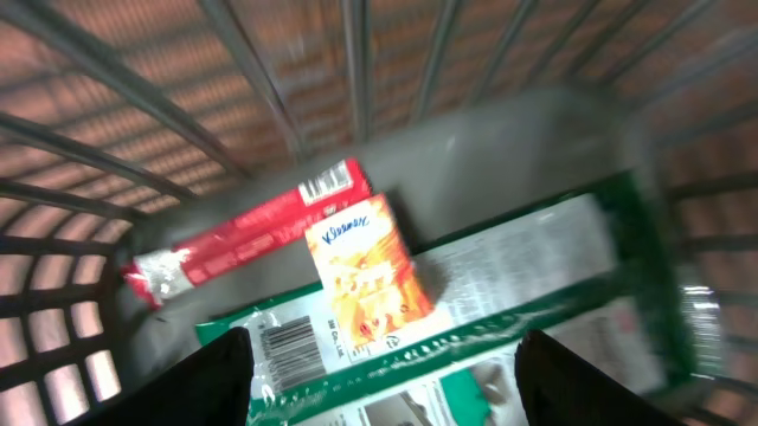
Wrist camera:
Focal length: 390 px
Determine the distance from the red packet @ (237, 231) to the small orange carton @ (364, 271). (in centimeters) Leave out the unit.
8.6

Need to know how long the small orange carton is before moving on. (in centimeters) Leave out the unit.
7.1

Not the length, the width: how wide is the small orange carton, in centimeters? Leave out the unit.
4.9

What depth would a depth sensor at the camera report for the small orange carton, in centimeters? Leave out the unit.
20.5

